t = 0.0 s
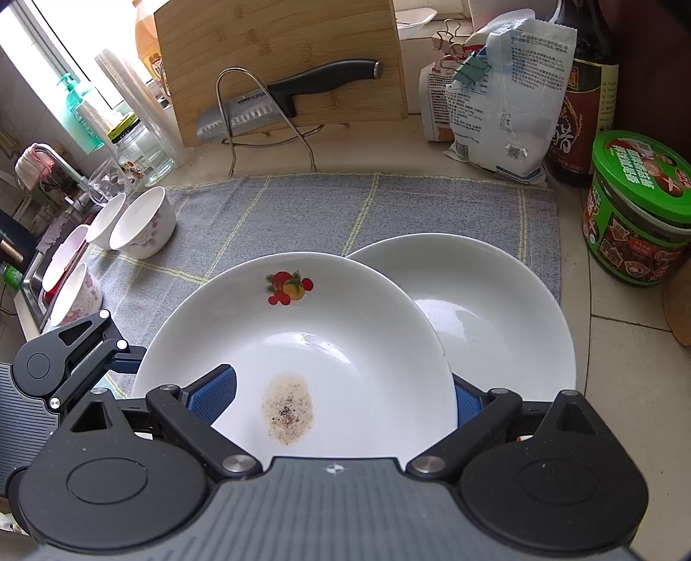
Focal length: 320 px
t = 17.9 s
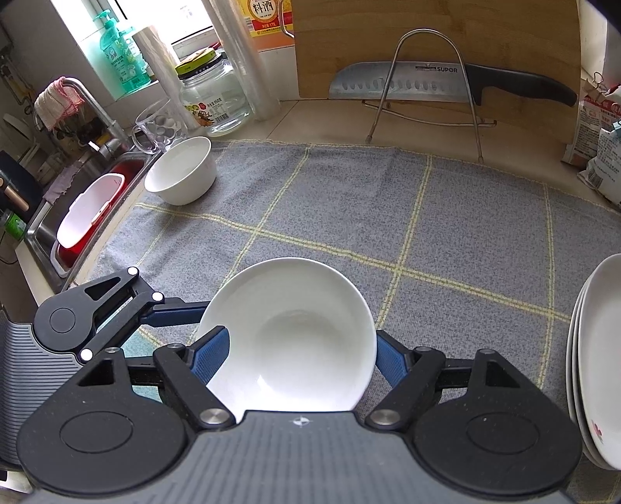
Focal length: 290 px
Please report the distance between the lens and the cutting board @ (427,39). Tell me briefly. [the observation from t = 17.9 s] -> The cutting board @ (427,39) sits about 8.4 inches away.
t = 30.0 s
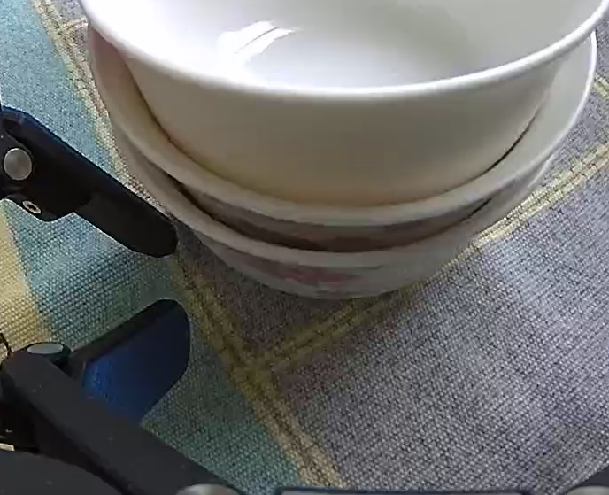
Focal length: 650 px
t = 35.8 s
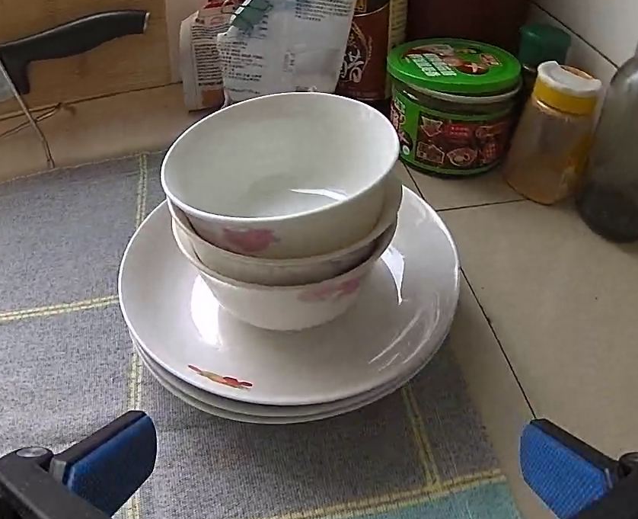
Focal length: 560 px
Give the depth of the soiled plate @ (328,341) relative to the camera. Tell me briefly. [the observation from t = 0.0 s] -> 6.2 inches or so.
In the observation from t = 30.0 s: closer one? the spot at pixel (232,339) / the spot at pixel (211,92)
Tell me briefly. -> The spot at pixel (211,92) is in front.
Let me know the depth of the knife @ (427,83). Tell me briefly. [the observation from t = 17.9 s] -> It's 9.6 inches away.
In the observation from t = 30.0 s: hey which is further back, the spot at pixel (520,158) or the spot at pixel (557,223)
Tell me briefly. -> It would be the spot at pixel (557,223).
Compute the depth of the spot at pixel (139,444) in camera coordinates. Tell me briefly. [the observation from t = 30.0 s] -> About 2.9 inches.
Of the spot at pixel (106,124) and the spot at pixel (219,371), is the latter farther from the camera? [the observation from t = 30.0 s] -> No
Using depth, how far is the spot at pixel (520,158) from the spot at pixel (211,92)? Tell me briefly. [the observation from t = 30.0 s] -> About 2.3 inches.
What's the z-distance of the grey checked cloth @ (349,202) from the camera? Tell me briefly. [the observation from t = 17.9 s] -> The camera is 11.4 inches from the grey checked cloth @ (349,202).
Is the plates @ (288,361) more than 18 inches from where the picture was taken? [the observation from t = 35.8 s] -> No
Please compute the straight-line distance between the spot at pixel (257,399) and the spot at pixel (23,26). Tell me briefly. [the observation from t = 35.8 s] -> About 14.7 inches.
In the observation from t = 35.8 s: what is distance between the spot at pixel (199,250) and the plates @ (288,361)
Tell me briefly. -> They're about 3.0 inches apart.
